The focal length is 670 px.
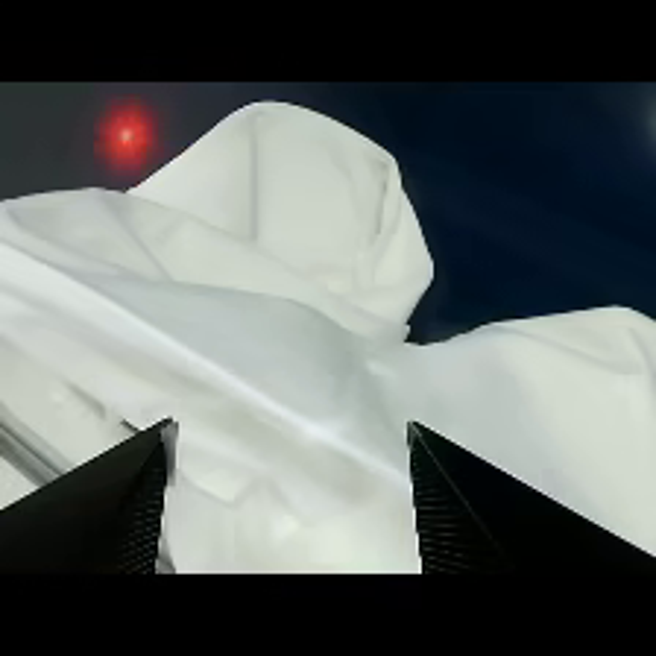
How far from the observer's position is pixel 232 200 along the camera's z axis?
0.572 meters

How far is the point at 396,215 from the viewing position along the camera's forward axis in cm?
51.9

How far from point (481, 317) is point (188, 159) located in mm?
288

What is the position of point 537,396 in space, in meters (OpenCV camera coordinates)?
(0.176, 0.024, 0.467)

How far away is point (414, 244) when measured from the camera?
514 mm

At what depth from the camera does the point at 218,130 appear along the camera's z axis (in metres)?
0.576

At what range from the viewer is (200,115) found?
0.580 metres

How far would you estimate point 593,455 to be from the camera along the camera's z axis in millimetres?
458

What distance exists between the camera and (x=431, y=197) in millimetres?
506

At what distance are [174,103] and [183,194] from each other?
8.0 cm

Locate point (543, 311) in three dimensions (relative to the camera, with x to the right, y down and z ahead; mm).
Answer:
(183, -36, 476)

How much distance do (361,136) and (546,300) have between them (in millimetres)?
190

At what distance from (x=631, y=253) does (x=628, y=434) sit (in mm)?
122

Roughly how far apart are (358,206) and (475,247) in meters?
0.098

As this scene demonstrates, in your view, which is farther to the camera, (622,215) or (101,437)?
(101,437)

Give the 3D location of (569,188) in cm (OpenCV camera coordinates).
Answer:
(19.8, -12.0, 46.7)

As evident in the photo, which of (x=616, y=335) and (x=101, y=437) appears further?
(x=101, y=437)

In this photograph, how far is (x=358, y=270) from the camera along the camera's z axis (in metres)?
0.525

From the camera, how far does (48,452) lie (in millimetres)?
647

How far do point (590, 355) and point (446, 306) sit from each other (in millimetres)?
104
